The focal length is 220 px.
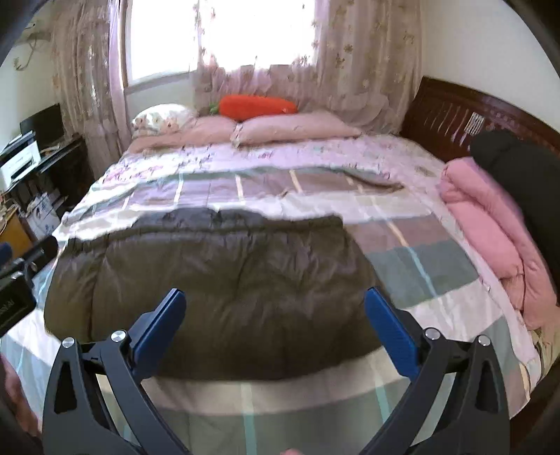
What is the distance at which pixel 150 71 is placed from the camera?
3.414ft

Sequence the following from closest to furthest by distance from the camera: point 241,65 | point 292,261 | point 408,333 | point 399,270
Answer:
point 408,333 < point 292,261 < point 399,270 < point 241,65

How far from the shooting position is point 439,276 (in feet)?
1.27

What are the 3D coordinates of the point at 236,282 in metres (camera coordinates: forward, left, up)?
(0.247, 0.048, -0.063)

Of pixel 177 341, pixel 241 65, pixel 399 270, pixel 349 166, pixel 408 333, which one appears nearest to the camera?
pixel 408 333

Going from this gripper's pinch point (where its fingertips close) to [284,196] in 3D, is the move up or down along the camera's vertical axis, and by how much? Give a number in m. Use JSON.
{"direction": "up", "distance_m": 0.131}

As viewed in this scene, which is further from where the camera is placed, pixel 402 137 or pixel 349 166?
pixel 402 137

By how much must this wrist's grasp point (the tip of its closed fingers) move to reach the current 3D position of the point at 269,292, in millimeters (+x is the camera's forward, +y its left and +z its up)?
(118, 10, -38)

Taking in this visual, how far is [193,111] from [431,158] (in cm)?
145.8

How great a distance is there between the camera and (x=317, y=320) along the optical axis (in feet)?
0.76

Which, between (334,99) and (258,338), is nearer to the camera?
(258,338)

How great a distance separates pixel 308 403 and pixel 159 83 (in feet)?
5.72

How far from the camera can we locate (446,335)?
0.28 metres

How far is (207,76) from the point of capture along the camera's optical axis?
3.484 feet

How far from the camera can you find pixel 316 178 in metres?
0.71

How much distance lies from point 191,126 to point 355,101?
3.484ft

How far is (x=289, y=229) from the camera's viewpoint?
0.31 meters

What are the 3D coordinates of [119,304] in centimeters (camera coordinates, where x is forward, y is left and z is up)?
(20.7, 19.9, -9.6)

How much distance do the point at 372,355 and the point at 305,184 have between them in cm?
52.8

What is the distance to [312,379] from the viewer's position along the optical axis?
10.19 inches

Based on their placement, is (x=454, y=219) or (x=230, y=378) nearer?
(x=230, y=378)

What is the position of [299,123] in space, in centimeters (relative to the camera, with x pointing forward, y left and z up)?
(105.2, -11.9, 56.5)

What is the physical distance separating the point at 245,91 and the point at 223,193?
0.93 meters

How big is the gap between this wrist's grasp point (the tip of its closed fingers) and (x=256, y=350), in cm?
13.5

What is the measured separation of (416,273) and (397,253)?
69 mm

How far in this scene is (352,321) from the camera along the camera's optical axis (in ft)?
0.78

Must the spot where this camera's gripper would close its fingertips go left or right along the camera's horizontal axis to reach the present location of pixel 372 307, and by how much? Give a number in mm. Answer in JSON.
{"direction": "right", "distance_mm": 51}
